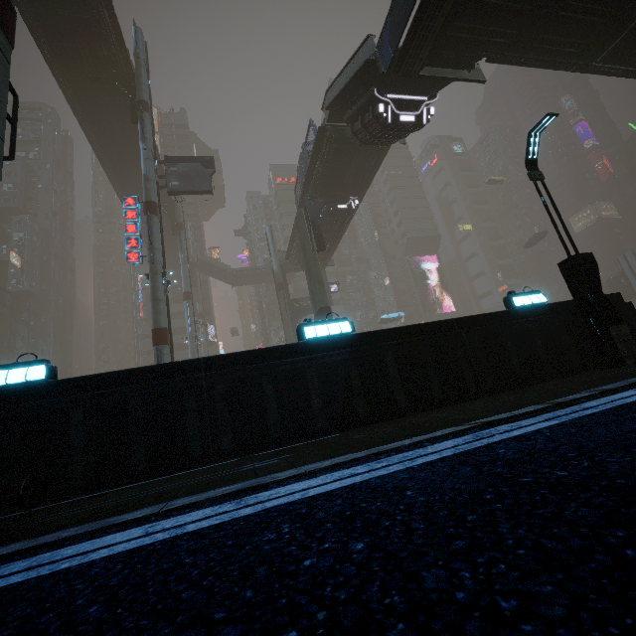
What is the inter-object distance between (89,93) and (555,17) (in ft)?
106

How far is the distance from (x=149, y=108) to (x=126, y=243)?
38.5 feet

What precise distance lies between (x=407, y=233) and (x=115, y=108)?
5886 cm

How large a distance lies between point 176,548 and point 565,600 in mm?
1710

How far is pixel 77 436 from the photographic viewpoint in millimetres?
5352

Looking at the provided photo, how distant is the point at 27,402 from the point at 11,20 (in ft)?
26.3

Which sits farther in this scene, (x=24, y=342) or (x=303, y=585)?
(x=24, y=342)

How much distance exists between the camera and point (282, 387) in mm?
6363

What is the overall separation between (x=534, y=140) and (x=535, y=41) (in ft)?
31.0

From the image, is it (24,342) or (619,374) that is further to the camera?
(24,342)

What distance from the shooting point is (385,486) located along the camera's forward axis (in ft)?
6.44

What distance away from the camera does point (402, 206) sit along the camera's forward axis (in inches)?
2936

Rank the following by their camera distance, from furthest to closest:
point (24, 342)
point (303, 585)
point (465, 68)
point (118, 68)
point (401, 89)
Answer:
point (24, 342) > point (118, 68) > point (401, 89) > point (465, 68) > point (303, 585)

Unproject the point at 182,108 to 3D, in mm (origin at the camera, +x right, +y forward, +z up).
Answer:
(-31539, 73938, 48637)

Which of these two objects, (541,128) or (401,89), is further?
(401,89)

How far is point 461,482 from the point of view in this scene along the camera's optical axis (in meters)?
1.72

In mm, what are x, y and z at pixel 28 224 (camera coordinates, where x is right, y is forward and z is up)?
(-52436, 57562, 16999)

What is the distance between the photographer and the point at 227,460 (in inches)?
226

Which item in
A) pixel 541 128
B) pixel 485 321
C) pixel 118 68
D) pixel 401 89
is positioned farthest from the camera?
pixel 118 68

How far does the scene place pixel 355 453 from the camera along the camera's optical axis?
332cm

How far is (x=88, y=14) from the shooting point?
2167 cm

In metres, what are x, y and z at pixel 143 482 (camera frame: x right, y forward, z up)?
(-2.89, 5.27, -2.73)

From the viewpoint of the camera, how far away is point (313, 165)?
23.8 metres
